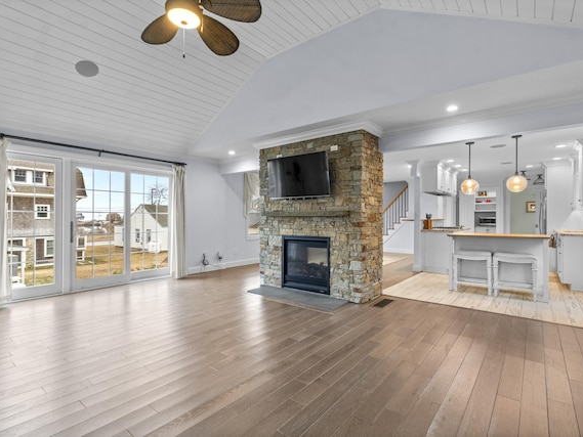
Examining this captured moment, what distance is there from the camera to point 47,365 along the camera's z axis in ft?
8.72

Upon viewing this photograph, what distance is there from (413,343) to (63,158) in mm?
5808

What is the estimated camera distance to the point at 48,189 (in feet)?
16.5

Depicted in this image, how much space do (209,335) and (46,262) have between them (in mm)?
3516

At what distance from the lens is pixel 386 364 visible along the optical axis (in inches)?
104

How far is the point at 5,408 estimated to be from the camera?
206 cm

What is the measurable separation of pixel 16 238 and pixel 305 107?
4.78 m

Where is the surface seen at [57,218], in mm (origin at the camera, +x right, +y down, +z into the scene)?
(-3822, 1, 5102)

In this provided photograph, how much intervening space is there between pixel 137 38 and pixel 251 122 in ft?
6.19

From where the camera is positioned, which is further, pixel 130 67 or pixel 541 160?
pixel 541 160

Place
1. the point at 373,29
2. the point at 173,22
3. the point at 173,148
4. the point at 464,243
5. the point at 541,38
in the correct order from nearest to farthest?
the point at 173,22, the point at 541,38, the point at 373,29, the point at 464,243, the point at 173,148

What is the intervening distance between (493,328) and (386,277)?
9.43ft

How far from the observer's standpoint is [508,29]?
299cm

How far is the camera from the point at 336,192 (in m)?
4.70

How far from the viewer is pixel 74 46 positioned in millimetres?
3731

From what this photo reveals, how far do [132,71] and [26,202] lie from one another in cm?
268

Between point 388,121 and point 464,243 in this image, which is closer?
point 388,121

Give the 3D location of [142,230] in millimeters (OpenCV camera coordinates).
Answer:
(-2976, 247, 6239)

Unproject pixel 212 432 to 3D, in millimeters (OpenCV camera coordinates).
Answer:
(-459, 1247, 1810)

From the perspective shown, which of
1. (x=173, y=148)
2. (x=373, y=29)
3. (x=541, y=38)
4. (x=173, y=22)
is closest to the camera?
(x=173, y=22)

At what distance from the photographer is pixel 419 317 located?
12.6 feet

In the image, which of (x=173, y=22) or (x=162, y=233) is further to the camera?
(x=162, y=233)

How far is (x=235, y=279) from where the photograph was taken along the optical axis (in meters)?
6.25
